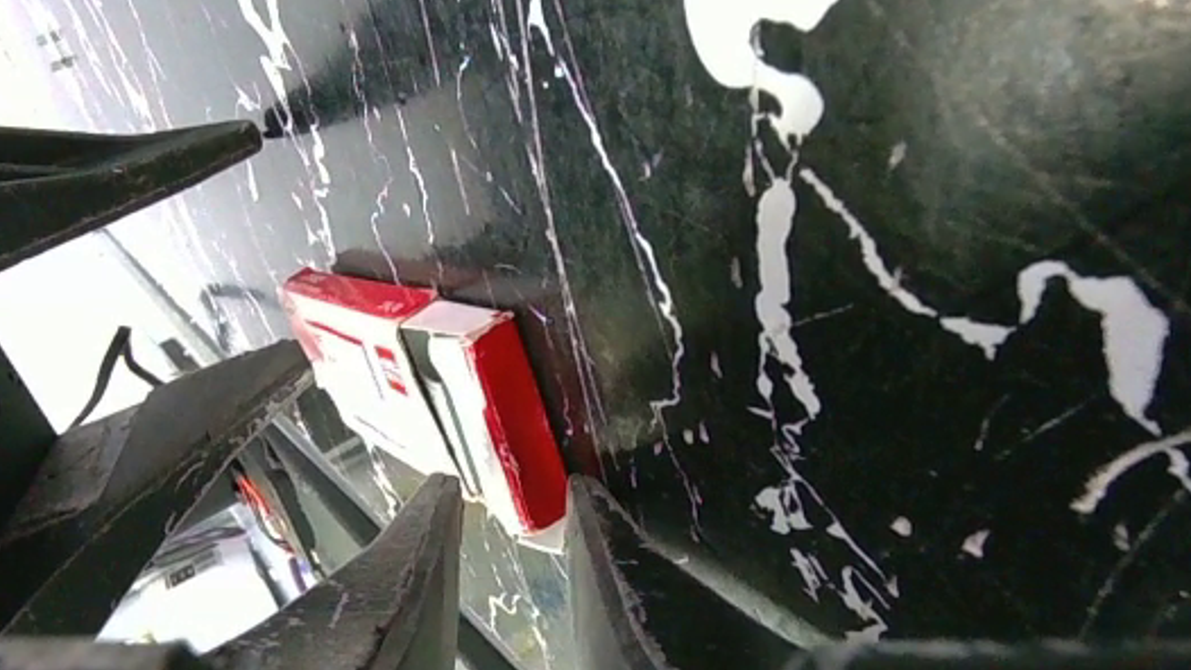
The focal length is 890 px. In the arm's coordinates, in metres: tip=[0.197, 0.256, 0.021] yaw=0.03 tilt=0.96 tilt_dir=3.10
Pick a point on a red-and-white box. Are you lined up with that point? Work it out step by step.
Red-and-white box: pixel (424, 372)
Going straight down, the gripper lands at: (519, 495)
Offset right in the picture ≈ -0.026 m
Offset up in the picture ≈ 0.009 m
Picture right, in the arm's axes = (cos(yaw), sin(yaw)) = (cos(0.03), sin(0.03)) = (1.000, 0.030)
Picture up, in the arm's axes = (-sin(yaw), cos(yaw)) = (-0.030, 1.000)
Move = offset right · picture right + offset up · picture up = -0.026 · (1.000, 0.030) + 0.009 · (-0.030, 1.000) = (-0.026, 0.008) m
New position = tip + move = (0.197, 0.256) + (-0.026, 0.008) = (0.171, 0.264) m
Distance to move = √((-0.026)² + 0.008²) = 0.027 m
Lined up (within 0.02 m)? 0.027 ≥ 0.02, so no
